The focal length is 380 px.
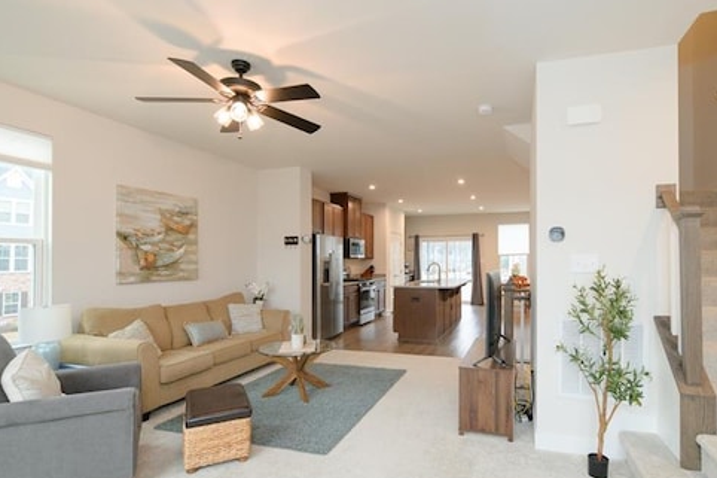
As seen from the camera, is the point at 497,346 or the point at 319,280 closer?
the point at 497,346

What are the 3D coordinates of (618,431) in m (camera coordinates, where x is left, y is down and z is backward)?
(-1.78, 1.31, -2.41)

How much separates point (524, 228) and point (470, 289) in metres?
2.45

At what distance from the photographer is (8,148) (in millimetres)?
3480

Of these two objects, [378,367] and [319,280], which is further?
[319,280]

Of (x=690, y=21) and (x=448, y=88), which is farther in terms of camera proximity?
(x=448, y=88)

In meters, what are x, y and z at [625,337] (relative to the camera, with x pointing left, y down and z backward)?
(-1.65, 0.61, -2.17)

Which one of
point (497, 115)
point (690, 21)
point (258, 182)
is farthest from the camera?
point (258, 182)

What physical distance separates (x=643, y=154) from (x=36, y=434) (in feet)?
13.1

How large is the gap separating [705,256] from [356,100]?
3.16 metres

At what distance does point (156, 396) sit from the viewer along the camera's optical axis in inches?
135

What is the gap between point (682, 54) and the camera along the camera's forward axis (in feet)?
12.2

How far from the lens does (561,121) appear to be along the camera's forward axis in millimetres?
2605

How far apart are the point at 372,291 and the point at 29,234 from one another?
5959 millimetres

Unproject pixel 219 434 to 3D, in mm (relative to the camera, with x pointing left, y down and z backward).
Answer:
(883, 1272, -2580)

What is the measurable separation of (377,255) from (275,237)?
158 inches

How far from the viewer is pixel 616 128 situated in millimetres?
2463

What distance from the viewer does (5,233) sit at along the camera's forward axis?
345 cm

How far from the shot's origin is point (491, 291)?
2.97 metres

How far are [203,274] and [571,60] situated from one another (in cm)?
466

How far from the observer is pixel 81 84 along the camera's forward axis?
3.33 m

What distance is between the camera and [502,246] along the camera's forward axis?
1125 cm

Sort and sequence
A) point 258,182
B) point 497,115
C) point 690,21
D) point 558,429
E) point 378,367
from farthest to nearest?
1. point 258,182
2. point 378,367
3. point 497,115
4. point 558,429
5. point 690,21
